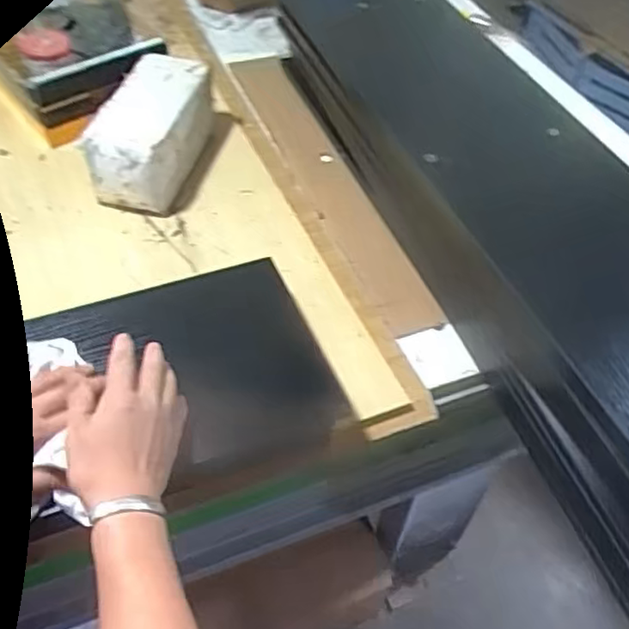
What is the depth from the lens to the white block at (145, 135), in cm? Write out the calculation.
Edge pixels: (187, 58), (106, 205)
Real size across the view ≈ 23.3 cm
Size in the image = √((187 − 106)² + (205 − 58)²) = 168 px
Focal length ≈ 660 px
Depth = focal length × real size ÷ size in the image = 660 × 23.3 ÷ 168 = 91.5 cm
